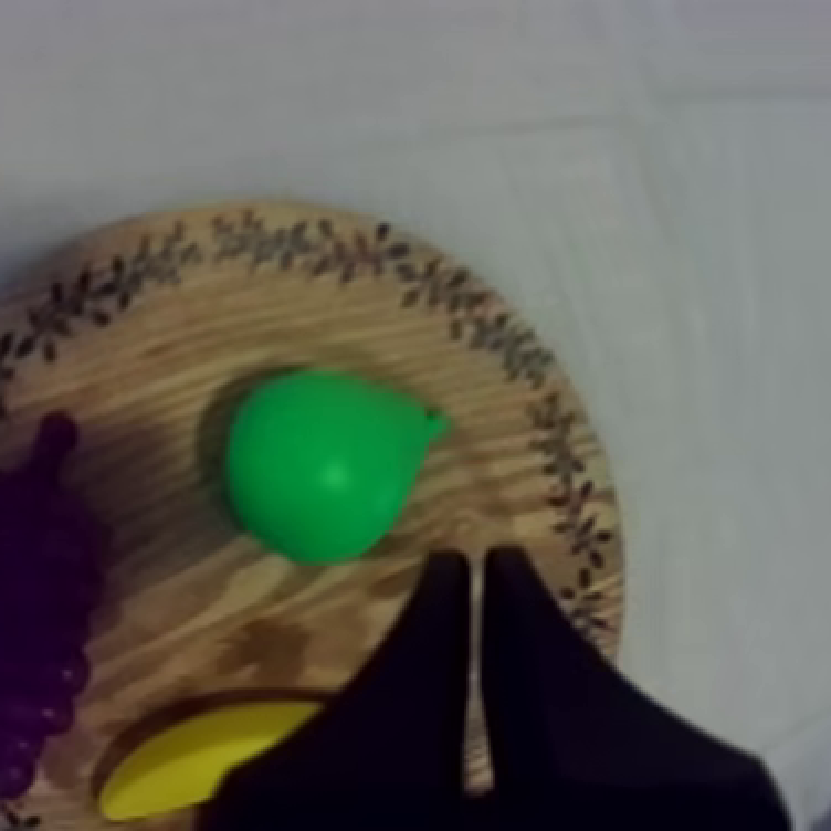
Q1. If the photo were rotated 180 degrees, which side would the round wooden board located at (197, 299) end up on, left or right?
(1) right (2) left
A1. (1)

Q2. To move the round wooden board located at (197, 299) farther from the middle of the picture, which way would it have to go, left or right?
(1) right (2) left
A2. (2)

